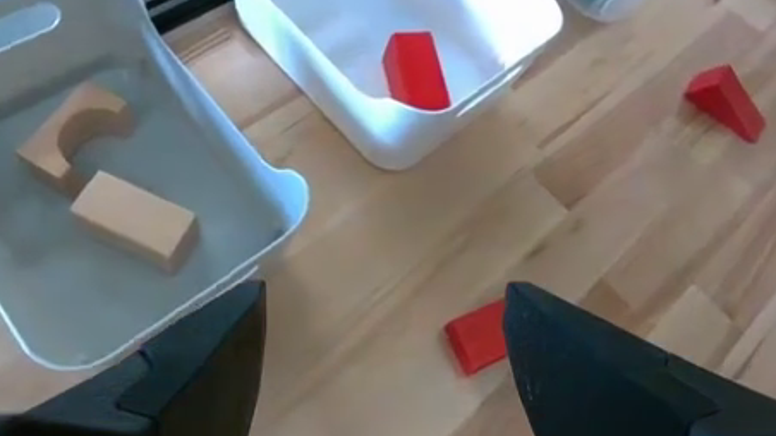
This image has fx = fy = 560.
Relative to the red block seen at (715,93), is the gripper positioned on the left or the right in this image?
left
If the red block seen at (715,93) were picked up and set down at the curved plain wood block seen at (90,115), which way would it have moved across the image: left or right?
left
